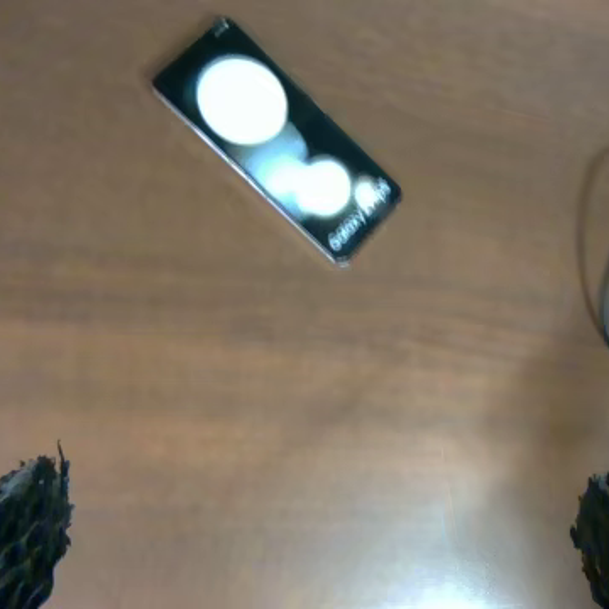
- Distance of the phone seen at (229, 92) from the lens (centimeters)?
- 35.0 centimeters.
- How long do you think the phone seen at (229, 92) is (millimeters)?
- 167 millimeters or so.
